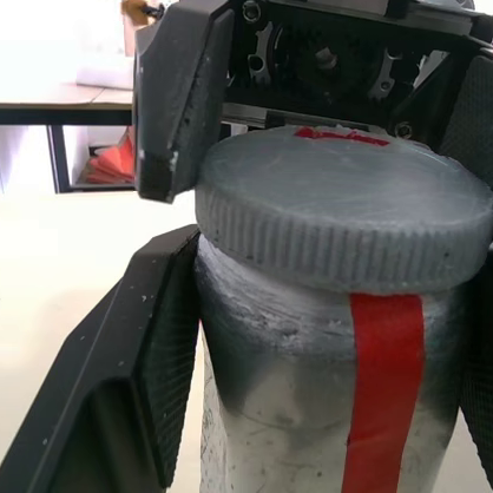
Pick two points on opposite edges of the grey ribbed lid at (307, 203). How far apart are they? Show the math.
Real size ≈ 4.5 cm
Opposite edges: (198, 185), (492, 235)
Size in pixels = √((492 − 198)² + (235 − 185)²) = 298 px
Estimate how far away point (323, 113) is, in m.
0.13
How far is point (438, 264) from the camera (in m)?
0.06
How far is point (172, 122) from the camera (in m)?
0.06
